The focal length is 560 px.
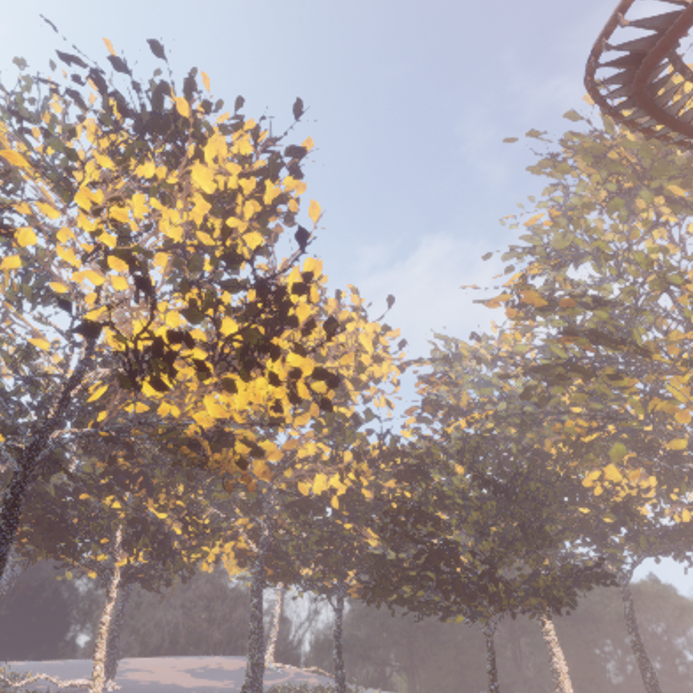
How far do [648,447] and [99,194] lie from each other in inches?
1680

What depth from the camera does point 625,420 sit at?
35.2m

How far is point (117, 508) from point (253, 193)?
2610 centimetres

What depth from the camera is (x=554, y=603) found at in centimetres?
3405

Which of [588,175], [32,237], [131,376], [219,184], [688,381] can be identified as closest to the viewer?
[32,237]

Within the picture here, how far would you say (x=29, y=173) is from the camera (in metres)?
16.7

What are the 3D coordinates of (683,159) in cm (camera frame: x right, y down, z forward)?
(2215, -1253, 4034)

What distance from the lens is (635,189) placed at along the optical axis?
38513 mm

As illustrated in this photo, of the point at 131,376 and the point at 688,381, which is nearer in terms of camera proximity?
the point at 131,376

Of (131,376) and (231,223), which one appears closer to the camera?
(131,376)

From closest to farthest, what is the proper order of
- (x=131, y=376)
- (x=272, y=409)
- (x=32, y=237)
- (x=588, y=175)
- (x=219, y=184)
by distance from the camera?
(x=32, y=237)
(x=131, y=376)
(x=272, y=409)
(x=219, y=184)
(x=588, y=175)

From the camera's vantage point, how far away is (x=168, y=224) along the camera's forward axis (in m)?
27.9

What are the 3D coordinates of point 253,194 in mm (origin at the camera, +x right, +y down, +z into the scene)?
(-5398, -8488, 31097)

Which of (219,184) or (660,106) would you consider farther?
(219,184)

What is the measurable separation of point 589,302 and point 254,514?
1326 inches

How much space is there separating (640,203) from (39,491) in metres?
46.0

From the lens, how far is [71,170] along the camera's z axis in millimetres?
24023

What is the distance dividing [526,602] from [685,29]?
27996 mm

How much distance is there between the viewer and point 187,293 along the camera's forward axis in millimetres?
21046

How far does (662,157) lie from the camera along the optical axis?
37661 millimetres

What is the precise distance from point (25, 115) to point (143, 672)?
255 feet

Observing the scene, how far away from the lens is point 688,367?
30173 mm

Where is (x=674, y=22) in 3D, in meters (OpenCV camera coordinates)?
(7.60, -7.65, 14.18)
